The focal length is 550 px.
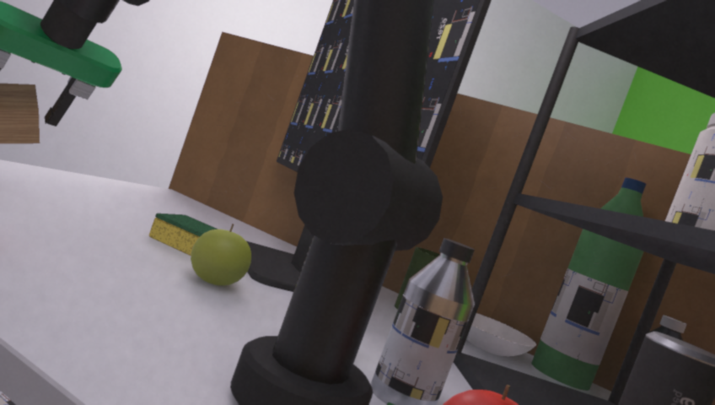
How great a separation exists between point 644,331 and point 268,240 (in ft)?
2.156

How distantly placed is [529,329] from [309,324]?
2.037 feet

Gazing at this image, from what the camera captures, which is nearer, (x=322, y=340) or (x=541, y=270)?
(x=322, y=340)

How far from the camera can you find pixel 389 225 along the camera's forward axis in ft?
1.221

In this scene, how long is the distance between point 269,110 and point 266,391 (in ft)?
2.892

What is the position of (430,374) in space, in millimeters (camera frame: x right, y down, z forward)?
(64, 150, 485)

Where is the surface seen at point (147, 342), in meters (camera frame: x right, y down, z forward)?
(-0.167, 0.112, 0.440)

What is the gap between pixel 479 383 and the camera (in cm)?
60.6

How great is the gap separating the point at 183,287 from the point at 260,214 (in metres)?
0.560

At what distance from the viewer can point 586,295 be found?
0.789 m

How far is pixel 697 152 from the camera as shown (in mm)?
489

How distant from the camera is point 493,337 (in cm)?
78.2

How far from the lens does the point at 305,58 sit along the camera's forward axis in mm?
1158

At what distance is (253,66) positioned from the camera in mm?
1215

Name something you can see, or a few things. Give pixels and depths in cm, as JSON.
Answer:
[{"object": "bottle", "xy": [589, 299], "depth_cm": 78.7}, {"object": "bowl", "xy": [497, 342], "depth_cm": 78.5}]

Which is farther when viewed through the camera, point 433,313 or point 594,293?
point 594,293

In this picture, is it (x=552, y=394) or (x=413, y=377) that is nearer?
(x=413, y=377)

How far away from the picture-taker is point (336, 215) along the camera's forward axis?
376mm
